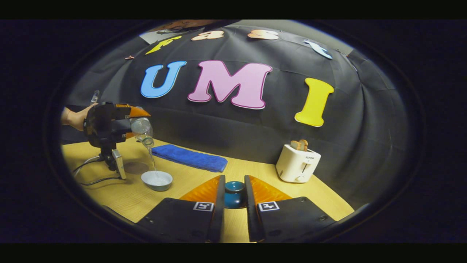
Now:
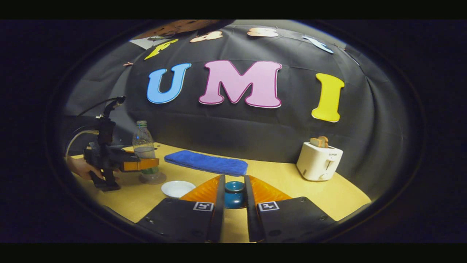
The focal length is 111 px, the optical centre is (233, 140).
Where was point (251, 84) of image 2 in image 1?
[238, 85]
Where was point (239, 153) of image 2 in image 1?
[220, 151]
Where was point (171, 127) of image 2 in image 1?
[159, 121]
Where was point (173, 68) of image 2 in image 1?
[169, 65]
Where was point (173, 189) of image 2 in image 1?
[152, 180]
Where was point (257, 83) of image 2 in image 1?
[244, 84]
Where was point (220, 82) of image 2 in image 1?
[210, 81]
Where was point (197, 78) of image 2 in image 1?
[189, 76]
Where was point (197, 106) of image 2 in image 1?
[185, 102]
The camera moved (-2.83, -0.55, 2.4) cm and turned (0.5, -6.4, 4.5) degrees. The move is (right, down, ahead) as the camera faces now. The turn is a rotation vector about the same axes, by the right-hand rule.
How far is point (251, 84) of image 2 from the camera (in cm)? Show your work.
Same point in image 1: (238, 85)
Lens distortion: too large to triangulate
Estimated depth: about 43.2 cm
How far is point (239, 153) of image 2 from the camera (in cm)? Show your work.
Same point in image 1: (220, 151)
Lens distortion: small
Without the rotation = (220, 151) rotated by (-0.5, 6.4, -4.5) degrees = (233, 152)
Disparity in x = 233 - 239 = -6 px, too small to triangulate
Estimated depth: about 55.0 cm
